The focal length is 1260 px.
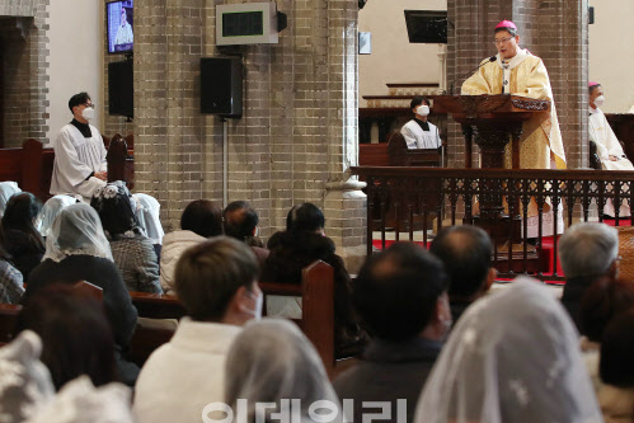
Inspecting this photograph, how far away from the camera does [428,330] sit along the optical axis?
150 inches

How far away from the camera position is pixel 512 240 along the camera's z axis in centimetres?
1062

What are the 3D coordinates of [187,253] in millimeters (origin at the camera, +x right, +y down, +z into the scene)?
(-412, 133, 4023)

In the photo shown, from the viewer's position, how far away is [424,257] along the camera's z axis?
376 cm

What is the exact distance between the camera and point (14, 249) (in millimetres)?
7745

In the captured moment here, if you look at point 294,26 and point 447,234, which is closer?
point 447,234

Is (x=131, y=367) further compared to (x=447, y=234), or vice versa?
(x=131, y=367)

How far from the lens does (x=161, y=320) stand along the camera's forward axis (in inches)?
253

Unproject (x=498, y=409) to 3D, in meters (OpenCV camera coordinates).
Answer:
(0.40, 0.44, 2.82)

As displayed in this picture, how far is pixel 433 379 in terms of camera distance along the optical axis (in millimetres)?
2956

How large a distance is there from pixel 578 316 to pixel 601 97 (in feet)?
39.1

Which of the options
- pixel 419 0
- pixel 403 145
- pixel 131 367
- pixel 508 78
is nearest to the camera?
pixel 131 367

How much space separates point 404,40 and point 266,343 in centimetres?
2000

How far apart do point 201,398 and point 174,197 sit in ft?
25.5

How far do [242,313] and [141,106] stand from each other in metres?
7.78

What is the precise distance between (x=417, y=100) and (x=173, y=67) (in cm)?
519

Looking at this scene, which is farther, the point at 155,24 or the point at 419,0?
the point at 419,0

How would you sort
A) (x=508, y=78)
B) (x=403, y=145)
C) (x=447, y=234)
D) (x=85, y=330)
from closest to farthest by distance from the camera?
1. (x=85, y=330)
2. (x=447, y=234)
3. (x=508, y=78)
4. (x=403, y=145)

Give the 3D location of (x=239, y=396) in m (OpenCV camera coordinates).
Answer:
(-0.19, 0.45, 3.06)

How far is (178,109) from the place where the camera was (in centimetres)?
1146

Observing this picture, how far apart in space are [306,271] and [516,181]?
3995mm

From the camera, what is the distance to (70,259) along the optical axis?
6130 millimetres

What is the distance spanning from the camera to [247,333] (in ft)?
9.95
